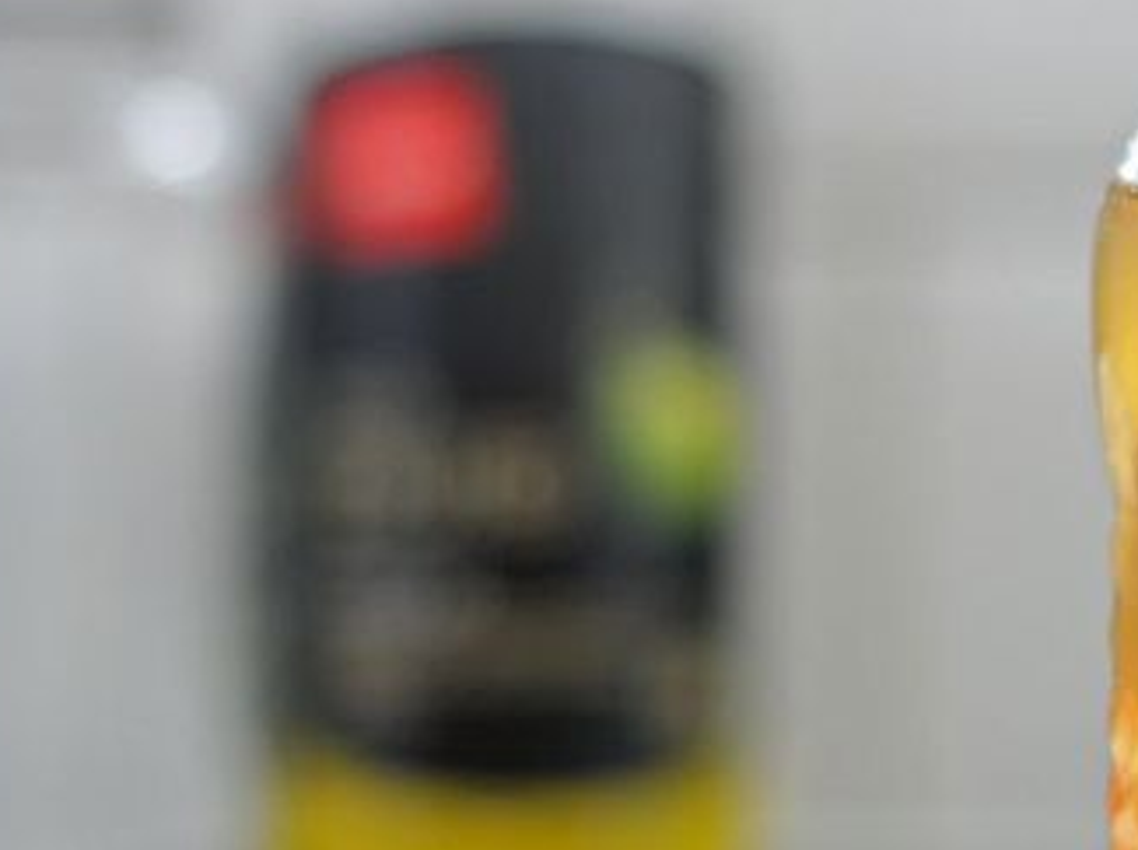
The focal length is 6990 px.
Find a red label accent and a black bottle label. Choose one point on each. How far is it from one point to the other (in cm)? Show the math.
Red label accent: pixel (404, 166), depth ≈ 86.3 cm
Black bottle label: pixel (505, 411), depth ≈ 86.6 cm
Offset across the image ≈ 3.3 cm
Depth offset = 86.6 − 86.3 = 0.3 cm
Total distance = √(offset across the image² + depth offset²) = √(3.3² + 0.3²) = 3.3 cm
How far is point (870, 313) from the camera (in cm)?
95.8
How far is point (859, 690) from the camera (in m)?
0.969
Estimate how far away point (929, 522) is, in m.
0.963
